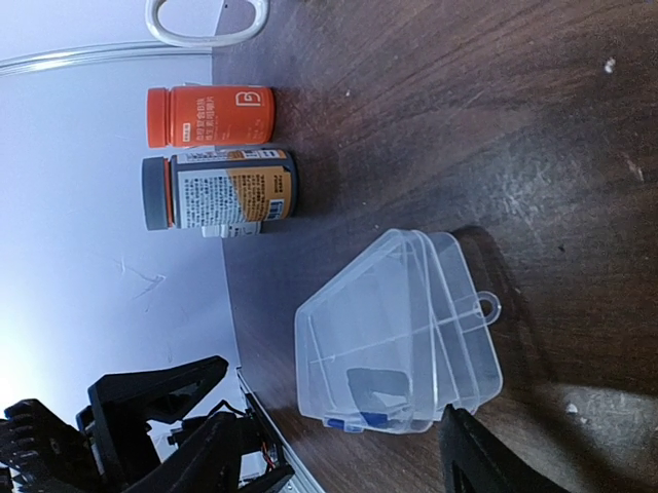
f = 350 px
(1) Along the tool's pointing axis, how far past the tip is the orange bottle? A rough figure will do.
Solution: approximately 8 in
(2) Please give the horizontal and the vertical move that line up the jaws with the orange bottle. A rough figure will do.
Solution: left 5 in, up 3 in
